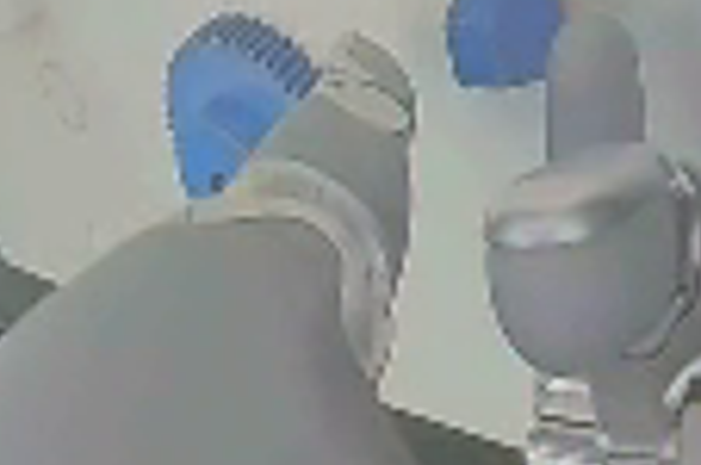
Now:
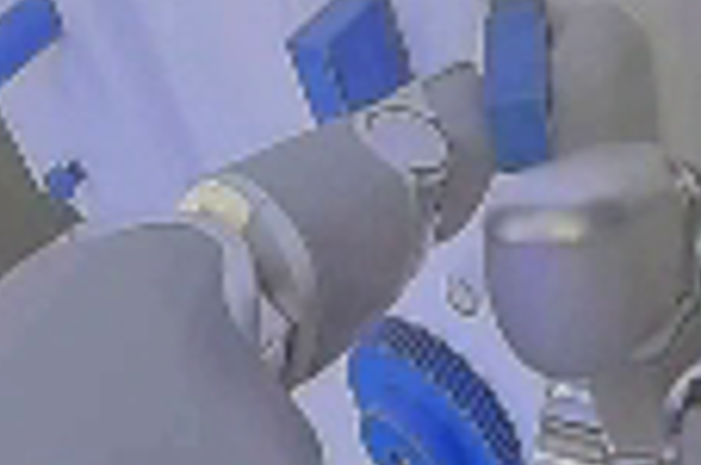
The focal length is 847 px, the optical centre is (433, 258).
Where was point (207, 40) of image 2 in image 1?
out of view
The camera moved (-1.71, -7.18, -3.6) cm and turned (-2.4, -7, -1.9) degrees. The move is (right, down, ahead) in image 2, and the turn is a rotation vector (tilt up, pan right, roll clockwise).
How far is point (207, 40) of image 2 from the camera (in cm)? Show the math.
Match in image 1: out of view, so can't triangulate
Depth by eye ≈ 22.3 cm
